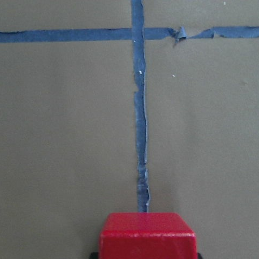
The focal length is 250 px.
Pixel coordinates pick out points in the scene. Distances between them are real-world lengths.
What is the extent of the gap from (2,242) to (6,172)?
0.161 ft

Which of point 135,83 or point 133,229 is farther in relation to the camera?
point 135,83

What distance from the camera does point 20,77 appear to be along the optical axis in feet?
0.636

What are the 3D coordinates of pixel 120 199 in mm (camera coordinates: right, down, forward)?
(-7, 51, 182)

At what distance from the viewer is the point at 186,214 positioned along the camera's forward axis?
0.595 ft

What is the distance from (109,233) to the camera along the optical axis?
5.06 inches

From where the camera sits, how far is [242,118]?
0.631 feet

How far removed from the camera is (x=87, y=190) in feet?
0.598

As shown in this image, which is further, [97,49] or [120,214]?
[97,49]

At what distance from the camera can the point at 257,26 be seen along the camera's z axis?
0.203m

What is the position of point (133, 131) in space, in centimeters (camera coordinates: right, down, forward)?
(0.3, 0.2, 18.9)

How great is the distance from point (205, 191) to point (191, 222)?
24 millimetres

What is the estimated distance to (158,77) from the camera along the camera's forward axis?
19.6cm

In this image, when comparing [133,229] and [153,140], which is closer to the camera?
[133,229]

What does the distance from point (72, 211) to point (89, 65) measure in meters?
0.111

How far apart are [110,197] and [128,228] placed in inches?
1.91

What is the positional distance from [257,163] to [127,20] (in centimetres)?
14.9

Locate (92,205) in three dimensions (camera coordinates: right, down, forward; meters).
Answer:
(-0.027, 0.055, 0.181)

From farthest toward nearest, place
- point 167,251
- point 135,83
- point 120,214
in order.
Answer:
1. point 135,83
2. point 120,214
3. point 167,251

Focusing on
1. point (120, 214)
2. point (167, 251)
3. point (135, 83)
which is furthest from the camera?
point (135, 83)

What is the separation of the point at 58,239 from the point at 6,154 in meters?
0.072

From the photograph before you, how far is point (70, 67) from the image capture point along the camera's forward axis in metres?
0.196

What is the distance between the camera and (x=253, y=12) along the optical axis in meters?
0.205
